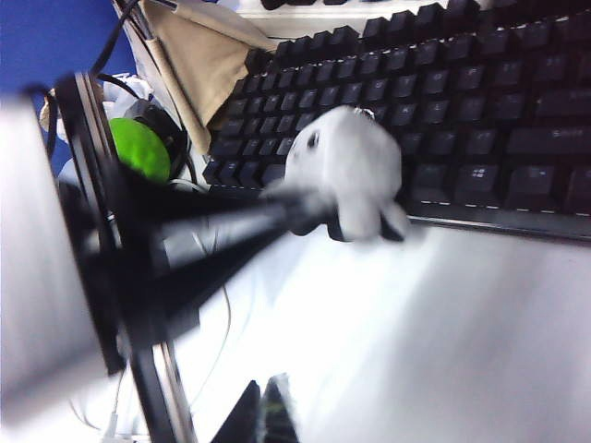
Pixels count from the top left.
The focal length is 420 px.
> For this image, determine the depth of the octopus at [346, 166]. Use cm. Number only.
19.4
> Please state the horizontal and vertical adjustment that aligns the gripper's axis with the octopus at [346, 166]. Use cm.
right by 2.8 and up by 0.1
